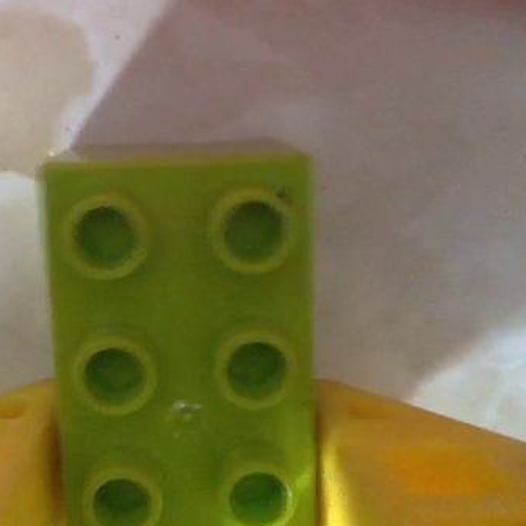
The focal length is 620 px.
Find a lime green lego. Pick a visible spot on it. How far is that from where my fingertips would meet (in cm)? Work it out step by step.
Where the fingertips would meet: at (189, 410), depth ≈ 9.3 cm
Lime green lego: at (182, 248), depth ≈ 7.1 cm
Forward = object depth - fingertip depth = 7.1 - 9.3 = -2.2 cm
Right of the fingertips ≈ -0.1 cm
Down from the fingertips ≈ -2.7 cm
Total distance = √(forward² + right² + down²) = √((-2.2)² + (-0.1)² + (-2.7)²) = 3.5 cm
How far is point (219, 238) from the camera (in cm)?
6.9
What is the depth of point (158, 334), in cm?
7.3
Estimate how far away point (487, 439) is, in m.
0.071
